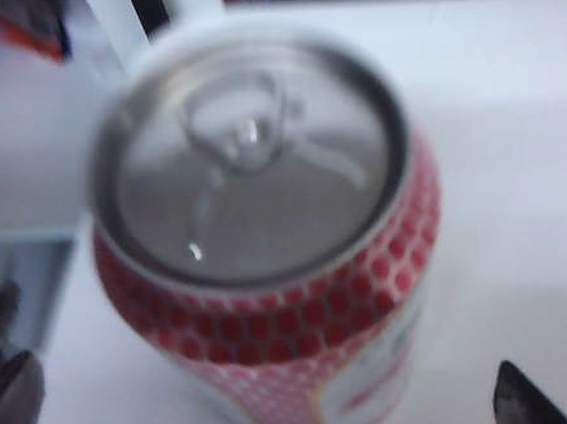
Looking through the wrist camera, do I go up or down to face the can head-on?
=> Up.
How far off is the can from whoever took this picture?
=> 0.091 m.
